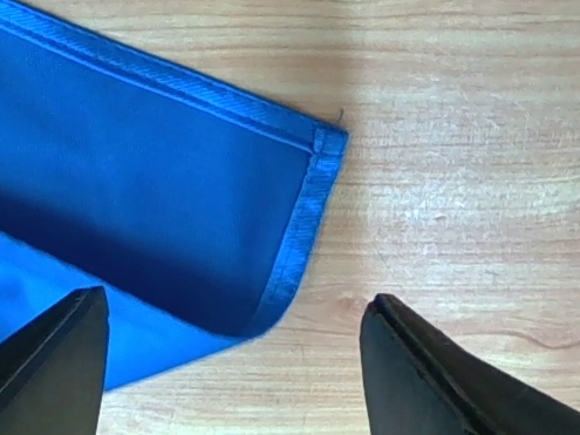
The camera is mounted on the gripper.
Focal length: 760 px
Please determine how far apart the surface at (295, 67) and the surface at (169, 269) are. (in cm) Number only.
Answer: 6.9
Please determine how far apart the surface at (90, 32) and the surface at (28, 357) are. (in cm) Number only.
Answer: 12.7
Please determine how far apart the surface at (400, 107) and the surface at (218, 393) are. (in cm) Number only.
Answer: 10.2
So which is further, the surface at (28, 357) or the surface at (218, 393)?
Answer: surface at (218, 393)
